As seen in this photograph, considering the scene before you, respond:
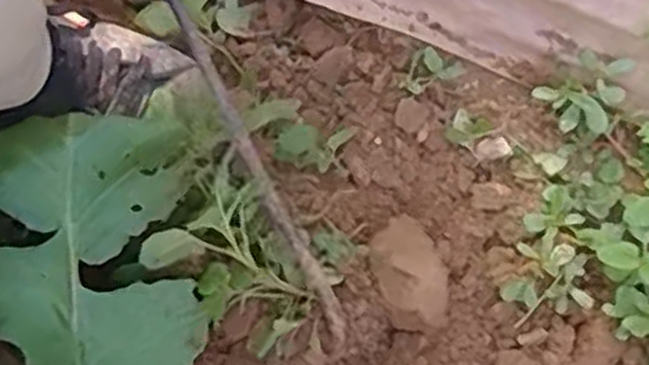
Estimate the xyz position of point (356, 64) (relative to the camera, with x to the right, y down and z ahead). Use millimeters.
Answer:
(21, -76, 520)

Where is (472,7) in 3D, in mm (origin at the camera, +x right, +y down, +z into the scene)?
(93, -110, 510)

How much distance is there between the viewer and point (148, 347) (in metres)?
0.440

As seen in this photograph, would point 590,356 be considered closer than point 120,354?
No

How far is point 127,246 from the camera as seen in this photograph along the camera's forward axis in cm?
43.9

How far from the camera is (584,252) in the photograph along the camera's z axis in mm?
489

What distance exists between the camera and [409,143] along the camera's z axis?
20.40 inches

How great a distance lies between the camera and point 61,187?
424mm

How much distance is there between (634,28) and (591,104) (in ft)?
0.172

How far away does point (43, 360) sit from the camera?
41.1cm

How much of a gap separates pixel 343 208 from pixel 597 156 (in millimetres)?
166

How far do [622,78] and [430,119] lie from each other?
0.118 meters

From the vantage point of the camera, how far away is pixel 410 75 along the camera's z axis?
526 millimetres

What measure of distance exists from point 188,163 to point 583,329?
0.849ft

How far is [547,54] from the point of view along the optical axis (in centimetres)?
50.4

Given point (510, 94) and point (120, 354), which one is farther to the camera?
point (510, 94)

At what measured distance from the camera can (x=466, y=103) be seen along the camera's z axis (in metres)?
0.524

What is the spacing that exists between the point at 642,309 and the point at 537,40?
0.563ft

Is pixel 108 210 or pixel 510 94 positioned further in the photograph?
pixel 510 94

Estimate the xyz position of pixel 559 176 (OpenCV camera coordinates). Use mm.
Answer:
(144, -4, 501)

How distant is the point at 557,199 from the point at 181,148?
9.00 inches
